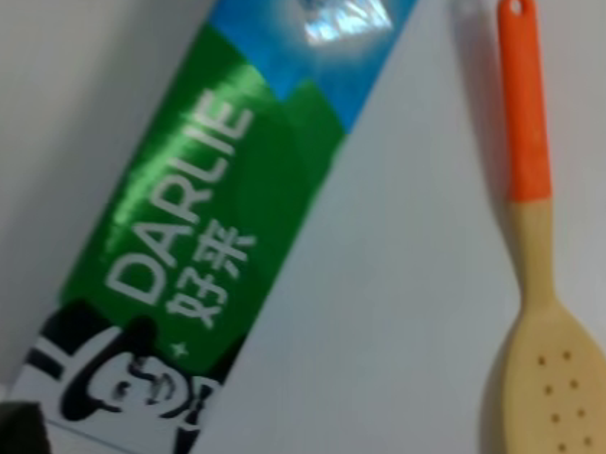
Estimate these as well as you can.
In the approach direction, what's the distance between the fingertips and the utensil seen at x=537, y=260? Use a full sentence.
Depth-wise, along the approach, the utensil seen at x=537, y=260 lies in front of the fingers by 17.5cm.
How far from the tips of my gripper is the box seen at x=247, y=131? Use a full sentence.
From the end effector fingertips to the box seen at x=247, y=131 it is 14.6cm.
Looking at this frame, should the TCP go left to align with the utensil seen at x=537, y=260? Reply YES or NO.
NO
